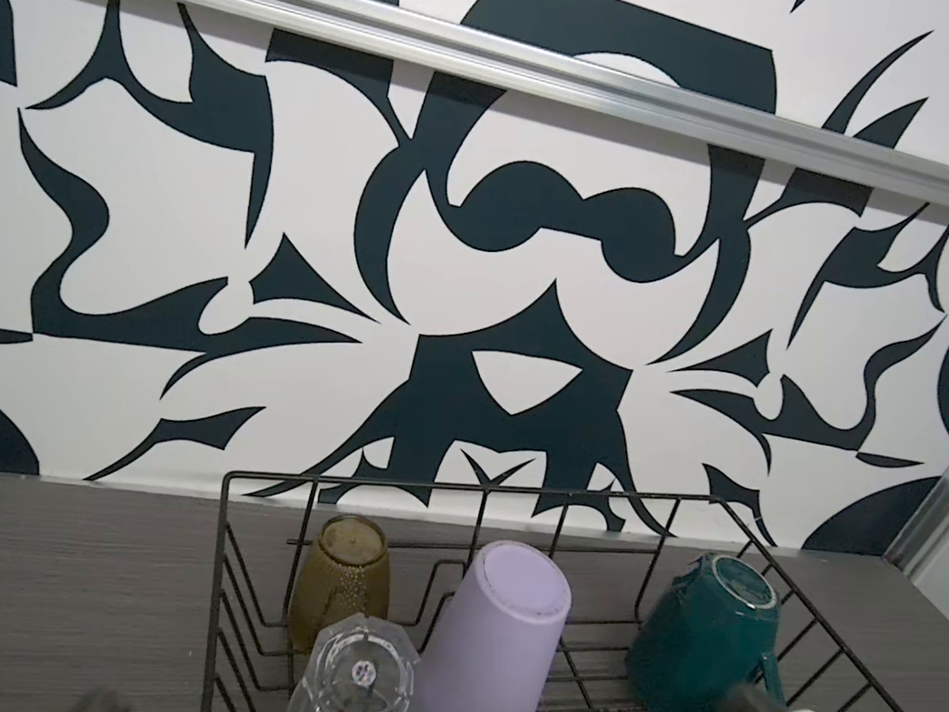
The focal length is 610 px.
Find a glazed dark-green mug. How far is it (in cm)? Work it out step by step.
Position in the image: (706, 639)
Edge pixels: (630, 680), (778, 613)
Size in pixels = √((778 − 630)² + (680 − 613)²) = 162 px
Actual size ≈ 12.1 cm
Depth = focal length × actual size ÷ size in pixels = 610 × 12.1 ÷ 162 = 45.6 cm
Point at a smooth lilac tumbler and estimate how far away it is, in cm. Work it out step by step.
Position in the image: (500, 624)
Edge pixels: (430, 641), (544, 683)
Size in pixels = √((544 − 430)² + (683 − 641)²) = 121 px
Actual size ≈ 7.2 cm
Depth = focal length × actual size ÷ size in pixels = 610 × 7.2 ÷ 121 = 36.3 cm
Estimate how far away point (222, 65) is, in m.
0.452
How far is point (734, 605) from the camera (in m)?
0.430
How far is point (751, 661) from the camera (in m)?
0.432
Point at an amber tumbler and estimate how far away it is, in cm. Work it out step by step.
Position in the image: (343, 578)
Edge pixels: (295, 584), (389, 584)
Size in pixels = 389 − 295 = 94 px
Actual size ≈ 6.6 cm
Depth = focal length × actual size ÷ size in pixels = 610 × 6.6 ÷ 94 = 42.8 cm
